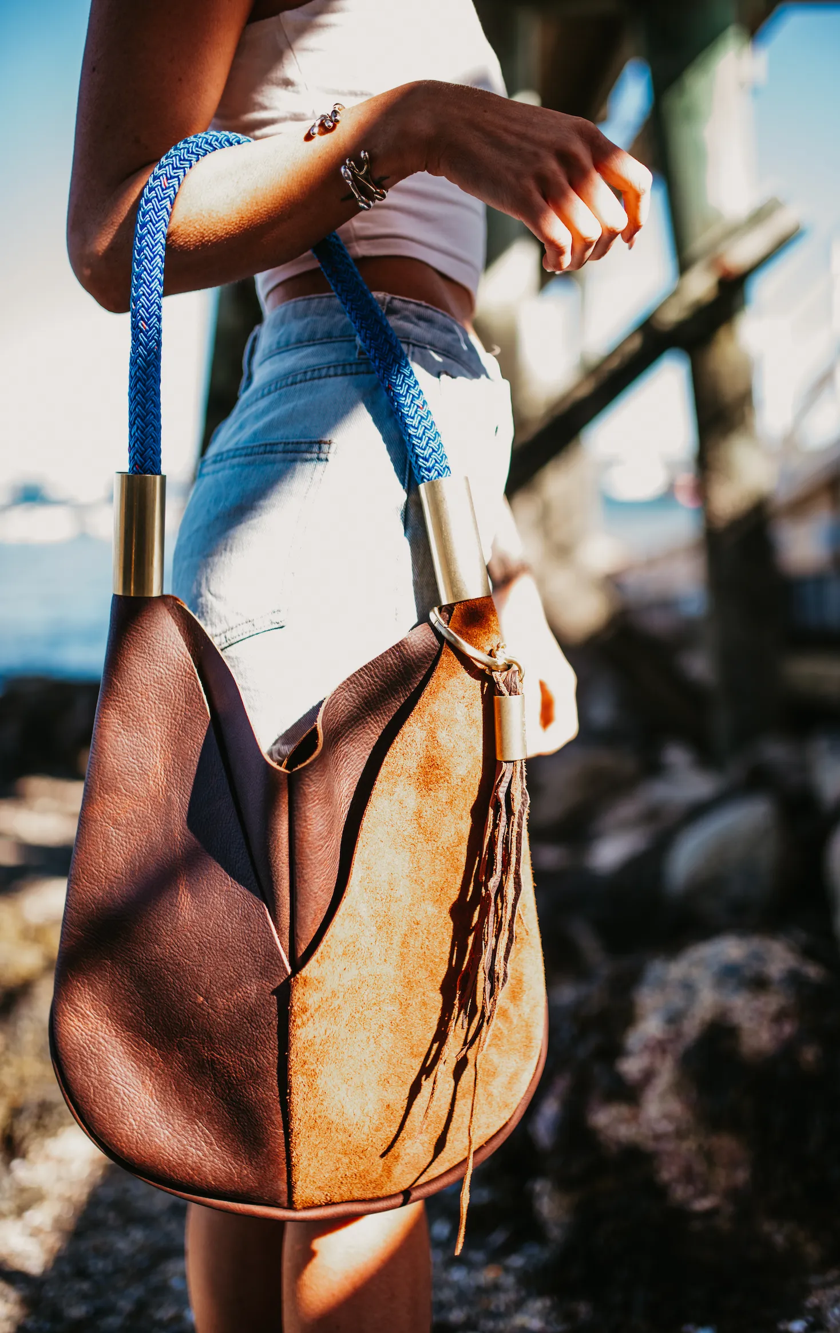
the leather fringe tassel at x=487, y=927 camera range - 78.6 centimeters
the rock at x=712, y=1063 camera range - 165.7 centimeters
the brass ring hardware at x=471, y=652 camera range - 77.0 centimeters
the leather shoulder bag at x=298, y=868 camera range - 75.9 centimeters
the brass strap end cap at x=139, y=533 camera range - 80.6 centimeters
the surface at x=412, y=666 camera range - 77.7 centimeters
